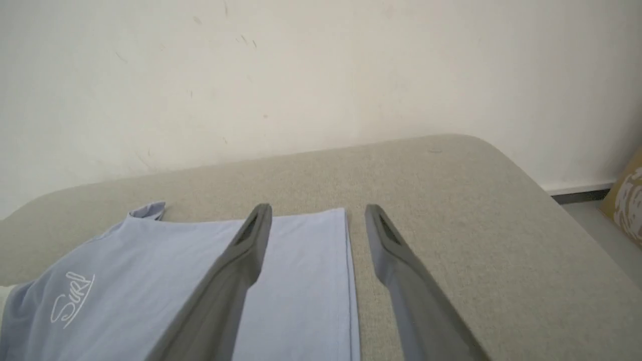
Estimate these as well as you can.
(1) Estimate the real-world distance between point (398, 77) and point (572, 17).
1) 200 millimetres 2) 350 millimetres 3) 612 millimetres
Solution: 2) 350 millimetres
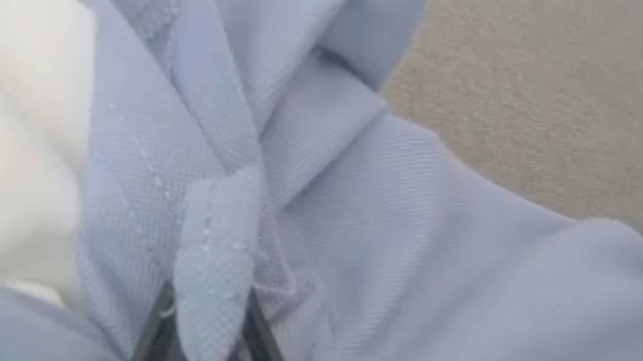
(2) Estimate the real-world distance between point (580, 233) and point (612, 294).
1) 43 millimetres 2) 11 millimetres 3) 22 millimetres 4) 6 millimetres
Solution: 3) 22 millimetres
